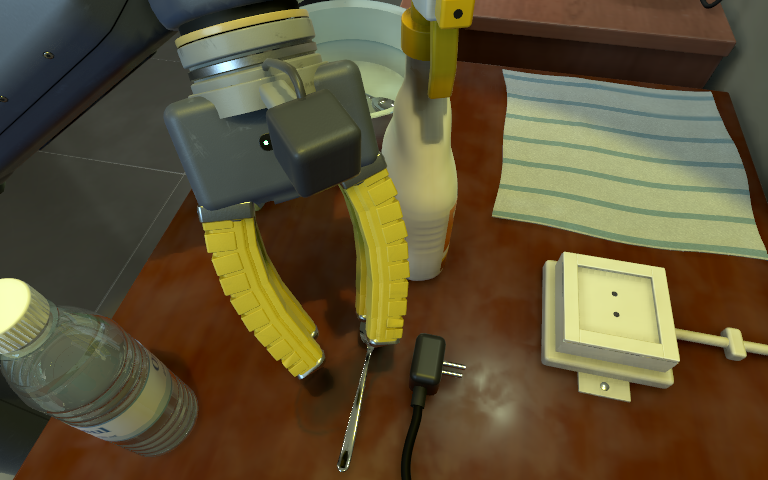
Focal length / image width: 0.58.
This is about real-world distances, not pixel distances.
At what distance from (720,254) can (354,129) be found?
45.2 cm

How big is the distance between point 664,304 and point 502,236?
5.91 inches

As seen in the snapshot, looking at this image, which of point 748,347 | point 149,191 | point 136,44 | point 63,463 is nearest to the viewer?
point 136,44

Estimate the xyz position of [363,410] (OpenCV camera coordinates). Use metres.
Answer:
(-0.016, 0.135, 0.360)

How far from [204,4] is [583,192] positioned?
42.0 cm

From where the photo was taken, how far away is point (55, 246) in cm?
138.9

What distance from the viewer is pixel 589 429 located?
13.76 inches

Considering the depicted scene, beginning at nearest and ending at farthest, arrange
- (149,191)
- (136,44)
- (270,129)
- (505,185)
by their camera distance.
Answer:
(270,129), (136,44), (505,185), (149,191)

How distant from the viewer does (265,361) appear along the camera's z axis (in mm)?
384

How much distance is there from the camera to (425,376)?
339 millimetres

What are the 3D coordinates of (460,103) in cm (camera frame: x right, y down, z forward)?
(9.7, -17.3, 57.7)

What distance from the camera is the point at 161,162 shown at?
1.594 metres

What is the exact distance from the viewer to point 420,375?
339 millimetres

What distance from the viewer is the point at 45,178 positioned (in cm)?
155.4

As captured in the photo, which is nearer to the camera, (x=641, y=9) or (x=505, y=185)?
(x=505, y=185)

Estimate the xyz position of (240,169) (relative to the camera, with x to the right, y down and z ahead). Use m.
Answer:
(-0.066, -0.032, 0.209)

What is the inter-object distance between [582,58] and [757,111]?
0.221 meters

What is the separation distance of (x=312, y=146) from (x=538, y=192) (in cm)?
39.9

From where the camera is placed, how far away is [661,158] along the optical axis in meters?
0.516

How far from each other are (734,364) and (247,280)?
39.7cm

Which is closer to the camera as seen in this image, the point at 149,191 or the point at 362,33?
the point at 362,33

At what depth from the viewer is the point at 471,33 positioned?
2.147ft

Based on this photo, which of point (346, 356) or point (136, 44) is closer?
point (136, 44)
